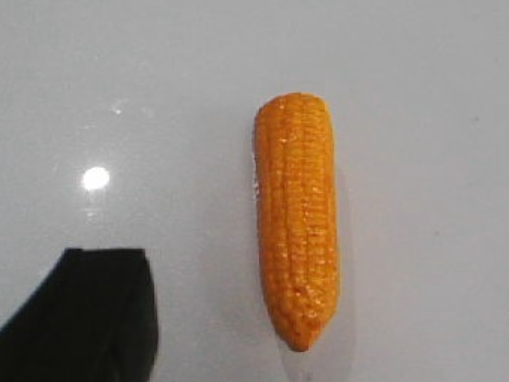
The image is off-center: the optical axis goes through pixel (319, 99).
1. Estimate the camera-relative 3D coordinates of the corn. Units: centimetres. Axes: x right, y down, z forward.
(-1.4, 1.3, 38.7)
